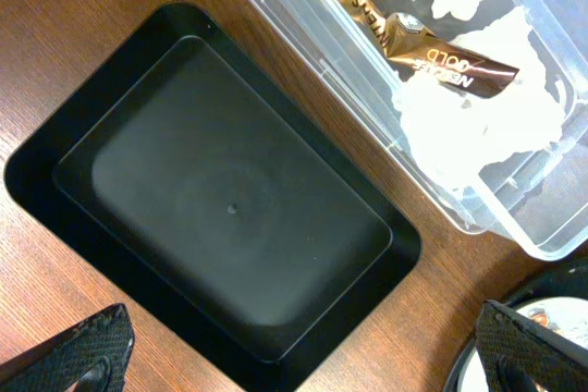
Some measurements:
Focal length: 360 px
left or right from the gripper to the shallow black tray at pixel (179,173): Left
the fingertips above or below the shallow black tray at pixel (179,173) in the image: Below
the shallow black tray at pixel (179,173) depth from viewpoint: 291mm
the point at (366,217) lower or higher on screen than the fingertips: Higher
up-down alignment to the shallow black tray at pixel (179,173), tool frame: Down 39mm
